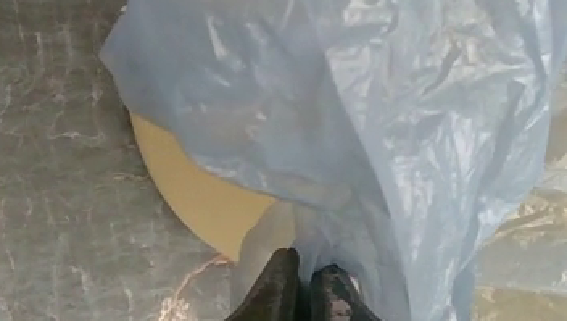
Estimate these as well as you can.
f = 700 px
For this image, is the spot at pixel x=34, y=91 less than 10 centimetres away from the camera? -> no
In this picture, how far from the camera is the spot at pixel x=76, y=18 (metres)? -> approximately 0.319 metres
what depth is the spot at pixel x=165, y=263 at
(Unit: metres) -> approximately 0.361 metres
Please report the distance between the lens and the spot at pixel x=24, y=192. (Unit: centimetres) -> approximately 30.9 centimetres
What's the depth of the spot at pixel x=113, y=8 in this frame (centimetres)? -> approximately 33.1 centimetres
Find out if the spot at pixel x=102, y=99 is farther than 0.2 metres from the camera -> yes
